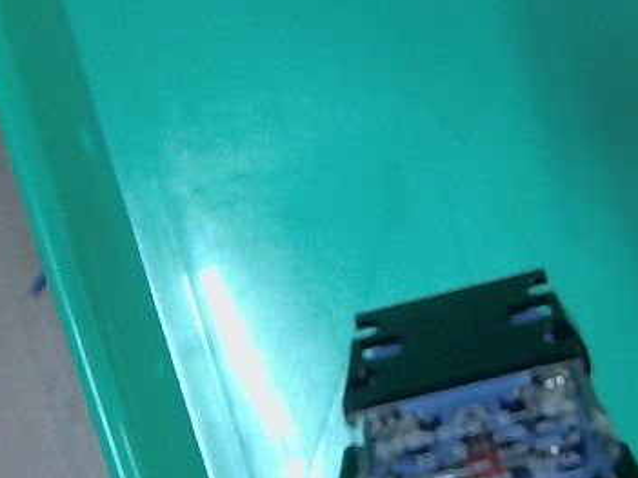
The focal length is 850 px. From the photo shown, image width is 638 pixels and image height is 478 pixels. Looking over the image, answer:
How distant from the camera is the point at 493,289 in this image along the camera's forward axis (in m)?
0.150

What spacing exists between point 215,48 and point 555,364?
0.601 feet

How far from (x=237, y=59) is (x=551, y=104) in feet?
0.334

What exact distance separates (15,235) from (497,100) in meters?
0.167

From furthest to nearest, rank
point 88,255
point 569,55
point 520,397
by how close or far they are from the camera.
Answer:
point 88,255, point 569,55, point 520,397

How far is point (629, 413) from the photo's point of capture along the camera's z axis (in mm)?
273

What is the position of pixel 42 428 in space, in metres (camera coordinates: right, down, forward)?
(-0.094, 0.064, 0.308)

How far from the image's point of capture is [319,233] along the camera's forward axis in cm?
28.0

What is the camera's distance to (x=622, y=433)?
27.5 cm

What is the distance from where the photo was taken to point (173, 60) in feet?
0.911

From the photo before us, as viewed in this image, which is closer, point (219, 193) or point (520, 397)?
point (520, 397)

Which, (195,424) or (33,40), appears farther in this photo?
(195,424)

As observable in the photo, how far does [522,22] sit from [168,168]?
124 millimetres

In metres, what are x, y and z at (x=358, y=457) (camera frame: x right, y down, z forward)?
(0.006, 0.033, 0.129)

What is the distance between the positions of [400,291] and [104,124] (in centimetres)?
11.1

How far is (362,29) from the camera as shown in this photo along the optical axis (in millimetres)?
267

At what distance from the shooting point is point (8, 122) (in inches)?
10.54

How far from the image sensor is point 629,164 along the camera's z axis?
260mm

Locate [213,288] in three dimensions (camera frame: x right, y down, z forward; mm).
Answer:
(-34, 16, 288)

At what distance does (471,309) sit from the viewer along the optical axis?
0.478 ft

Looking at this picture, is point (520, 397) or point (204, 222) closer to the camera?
point (520, 397)

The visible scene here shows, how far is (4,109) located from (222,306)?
9.1 centimetres

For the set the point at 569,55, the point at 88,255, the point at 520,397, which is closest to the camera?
the point at 520,397
